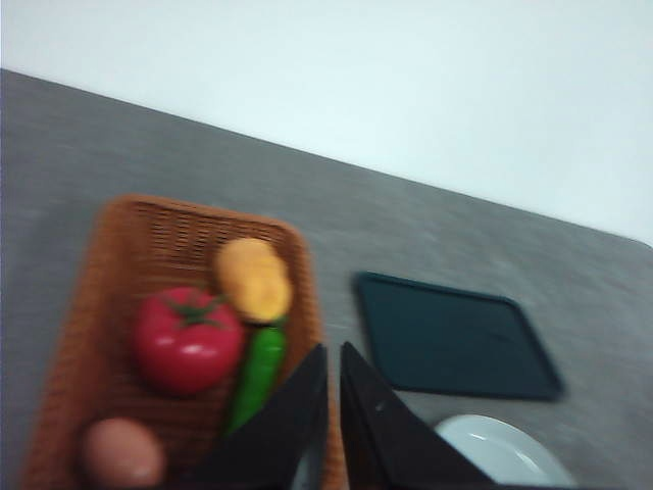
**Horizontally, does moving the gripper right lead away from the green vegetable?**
Yep.

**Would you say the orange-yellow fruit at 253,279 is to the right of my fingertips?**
Nope.

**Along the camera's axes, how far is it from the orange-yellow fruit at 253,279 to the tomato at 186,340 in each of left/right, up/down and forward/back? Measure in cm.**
left by 3.4 / down by 3.9 / back by 8.3

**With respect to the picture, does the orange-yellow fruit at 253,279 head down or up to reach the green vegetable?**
down

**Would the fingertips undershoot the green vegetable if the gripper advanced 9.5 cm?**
Yep.

